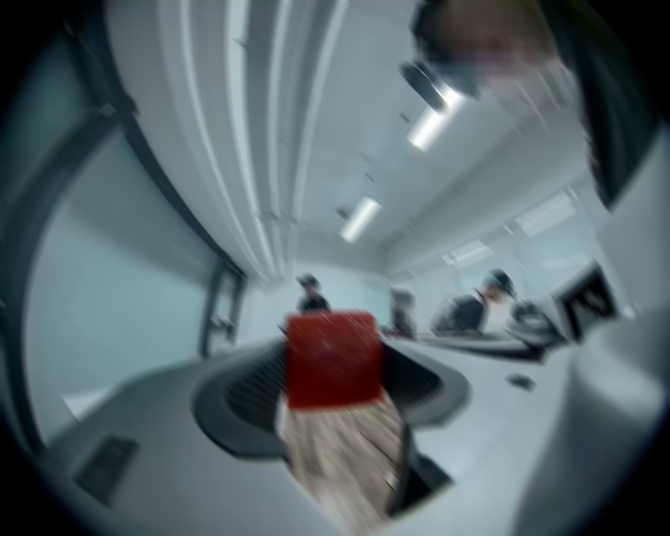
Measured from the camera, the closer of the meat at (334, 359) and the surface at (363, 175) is the meat at (334, 359).
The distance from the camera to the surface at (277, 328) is 3.16 m.
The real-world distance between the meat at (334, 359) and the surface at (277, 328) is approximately 3.55 m.
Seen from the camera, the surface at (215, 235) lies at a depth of 1.23 m.
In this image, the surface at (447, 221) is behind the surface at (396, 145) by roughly 0.80 m.
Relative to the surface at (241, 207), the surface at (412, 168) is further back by 0.88 m.
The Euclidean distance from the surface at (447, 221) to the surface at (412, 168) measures 1.23 m.
